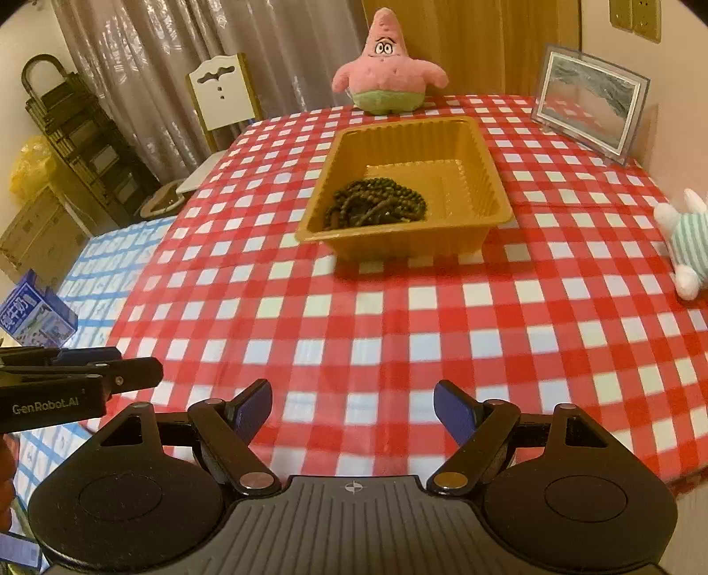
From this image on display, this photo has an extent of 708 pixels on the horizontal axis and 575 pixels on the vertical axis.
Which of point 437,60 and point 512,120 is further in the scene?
point 437,60

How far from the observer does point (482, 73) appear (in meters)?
0.580

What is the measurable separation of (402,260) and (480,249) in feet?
0.287

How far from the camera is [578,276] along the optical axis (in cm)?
28.7

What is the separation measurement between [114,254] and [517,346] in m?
1.393

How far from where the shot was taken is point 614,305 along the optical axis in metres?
0.256

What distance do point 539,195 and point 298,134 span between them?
19.71 inches

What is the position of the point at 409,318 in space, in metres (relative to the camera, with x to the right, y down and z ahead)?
(0.052, 0.012, 0.305)

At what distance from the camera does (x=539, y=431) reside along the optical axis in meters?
0.078

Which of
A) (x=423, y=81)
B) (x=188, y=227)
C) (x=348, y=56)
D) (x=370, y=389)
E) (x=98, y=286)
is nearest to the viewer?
(x=370, y=389)

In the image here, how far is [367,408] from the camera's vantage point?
0.259m

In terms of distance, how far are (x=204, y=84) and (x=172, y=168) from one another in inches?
29.78

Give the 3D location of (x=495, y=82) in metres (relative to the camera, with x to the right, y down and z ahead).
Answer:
(0.332, -0.521, 0.591)

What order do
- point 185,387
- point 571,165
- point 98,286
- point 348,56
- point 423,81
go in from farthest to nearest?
point 348,56, point 98,286, point 423,81, point 571,165, point 185,387

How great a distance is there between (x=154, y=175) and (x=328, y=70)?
1439 mm

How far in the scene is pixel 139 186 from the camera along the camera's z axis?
187.9 centimetres

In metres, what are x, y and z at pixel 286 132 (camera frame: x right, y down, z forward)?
(-0.149, -0.388, 0.659)

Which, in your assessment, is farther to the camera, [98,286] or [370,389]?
[98,286]

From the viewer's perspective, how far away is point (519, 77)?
1.849 ft

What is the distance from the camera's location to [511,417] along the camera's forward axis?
0.079 m

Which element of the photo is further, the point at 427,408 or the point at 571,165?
the point at 571,165

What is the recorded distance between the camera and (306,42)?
1192 mm

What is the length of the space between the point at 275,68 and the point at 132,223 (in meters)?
1.313
